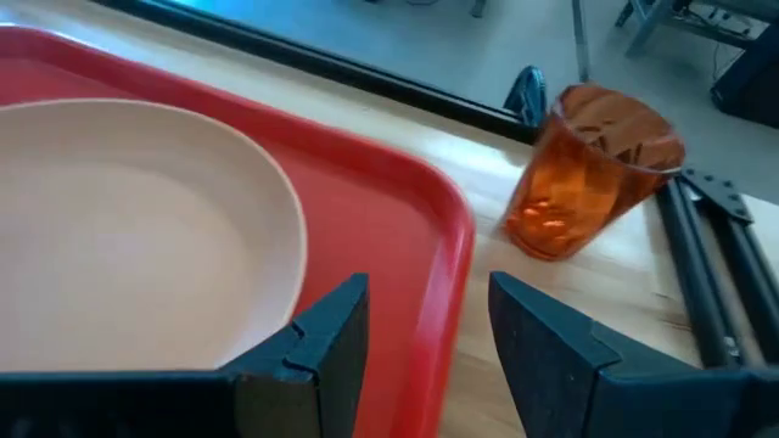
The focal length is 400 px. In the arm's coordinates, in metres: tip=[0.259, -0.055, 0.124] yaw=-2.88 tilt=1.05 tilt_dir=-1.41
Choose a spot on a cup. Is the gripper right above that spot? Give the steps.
Cup: pixel (584, 170)
Going straight down, the gripper lands at: (370, 414)
Gap right in the image ~ 0.123 m
Gap up in the image ~ 0.133 m
Image right, in the arm's axes = (cos(yaw), sin(yaw)) = (cos(-2.88), sin(-2.88)) = (-0.966, -0.259)
Image up, in the arm's axes = (-sin(yaw), cos(yaw)) = (0.259, -0.966)
Move = gap right * image right + gap up * image up = 0.123 * (-0.966, -0.259) + 0.133 * (0.259, -0.966) = (-0.084, -0.160) m
New position = tip + move = (0.259, -0.055) + (-0.084, -0.160) = (0.175, -0.215) m
Distance to move = sqrt((-0.084)**2 + (-0.160)**2) = 0.181 m
Lined up (within 0.02 m)? 0.181 >= 0.02, so no
